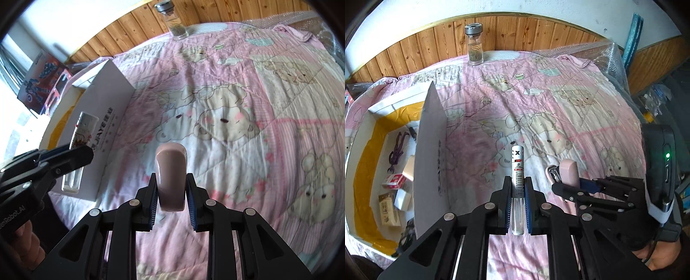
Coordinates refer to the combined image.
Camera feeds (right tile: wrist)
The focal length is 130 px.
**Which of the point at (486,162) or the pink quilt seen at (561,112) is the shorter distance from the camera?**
The point at (486,162).

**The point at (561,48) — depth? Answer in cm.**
52.5 centimetres.

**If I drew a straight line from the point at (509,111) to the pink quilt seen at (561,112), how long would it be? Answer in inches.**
5.8 inches.

